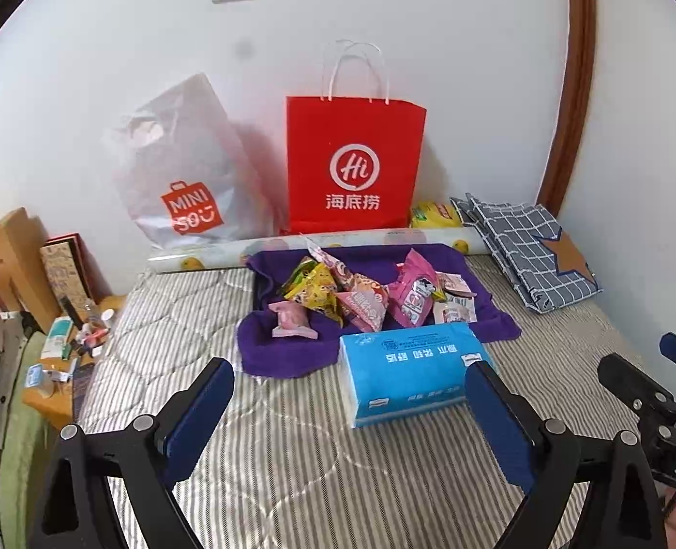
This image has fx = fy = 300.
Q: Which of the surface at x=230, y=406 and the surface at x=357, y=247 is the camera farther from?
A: The surface at x=357, y=247 is farther.
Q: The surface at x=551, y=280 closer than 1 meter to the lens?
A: Yes
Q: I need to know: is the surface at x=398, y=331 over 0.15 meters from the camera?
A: Yes
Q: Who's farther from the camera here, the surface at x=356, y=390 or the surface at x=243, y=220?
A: The surface at x=243, y=220 is farther.
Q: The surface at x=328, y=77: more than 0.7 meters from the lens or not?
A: No
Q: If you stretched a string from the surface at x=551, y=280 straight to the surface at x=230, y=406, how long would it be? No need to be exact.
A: They're about 0.56 meters apart.
